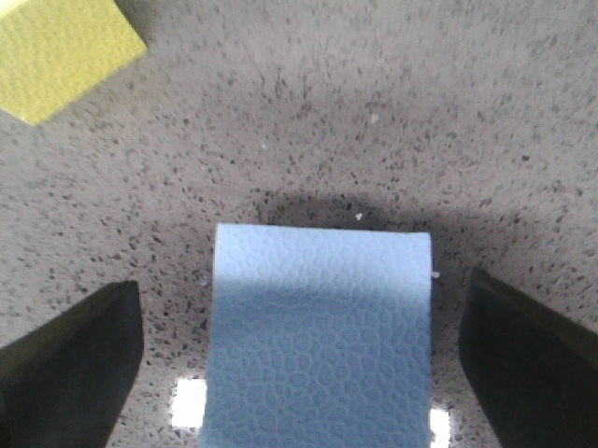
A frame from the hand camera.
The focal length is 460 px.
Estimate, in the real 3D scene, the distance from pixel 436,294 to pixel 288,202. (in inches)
About 2.7 inches.
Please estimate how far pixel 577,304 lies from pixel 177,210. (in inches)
About 6.4 inches.
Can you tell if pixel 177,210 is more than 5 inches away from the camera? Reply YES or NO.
YES.
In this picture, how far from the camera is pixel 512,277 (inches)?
About 7.1 inches.
